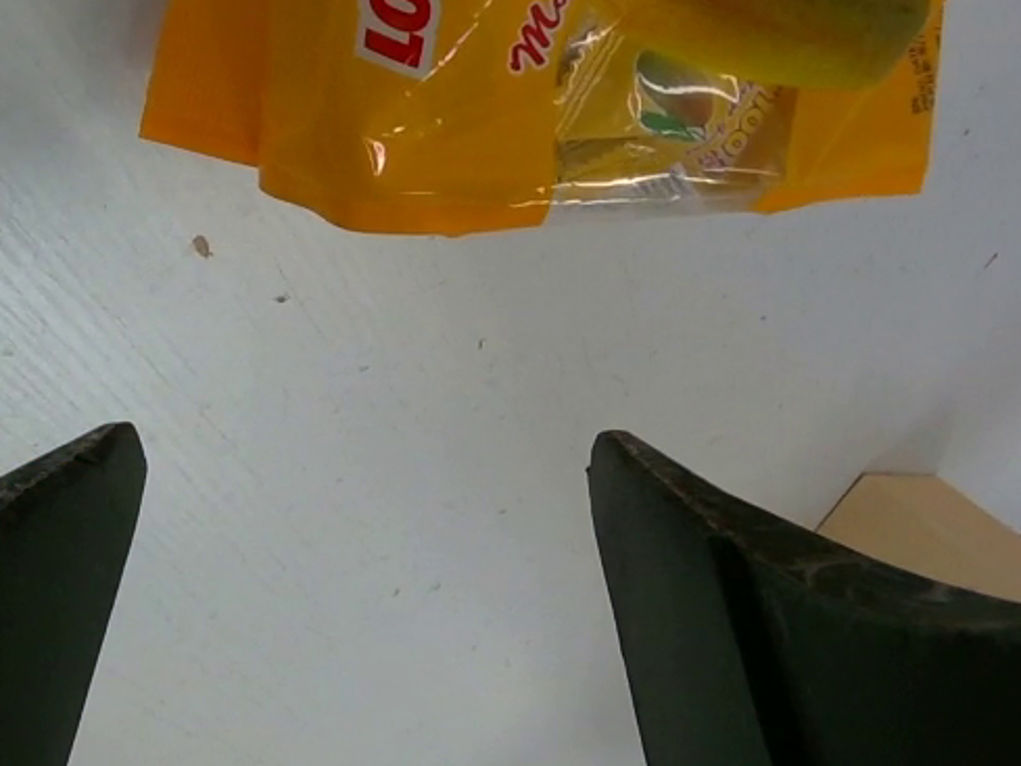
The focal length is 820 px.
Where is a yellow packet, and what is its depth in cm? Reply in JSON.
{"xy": [441, 36], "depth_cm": 13.5}
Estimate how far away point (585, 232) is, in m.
0.272
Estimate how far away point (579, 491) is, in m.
0.361
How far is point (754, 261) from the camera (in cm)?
32.4
